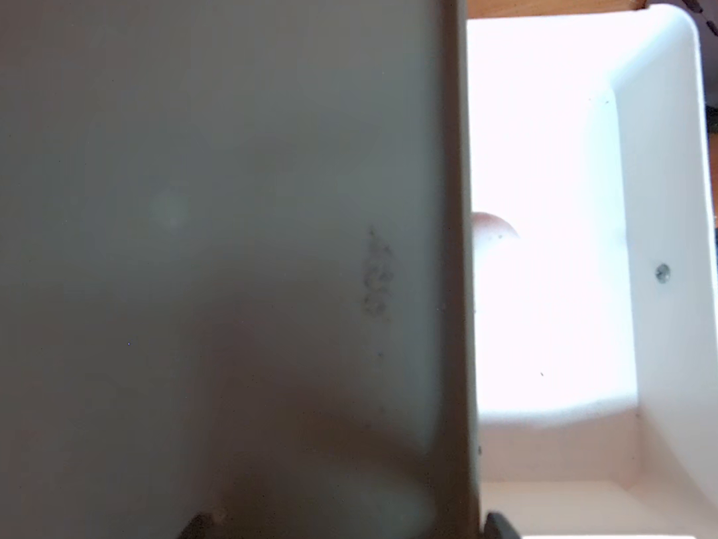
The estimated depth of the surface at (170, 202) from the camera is 10.5 centimetres.
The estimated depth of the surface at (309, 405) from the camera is 9.9 centimetres.
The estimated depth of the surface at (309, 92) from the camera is 10.8 centimetres.
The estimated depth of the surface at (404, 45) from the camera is 11.0 centimetres.
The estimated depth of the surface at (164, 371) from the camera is 10.0 centimetres.
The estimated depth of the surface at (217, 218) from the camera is 10.5 centimetres.
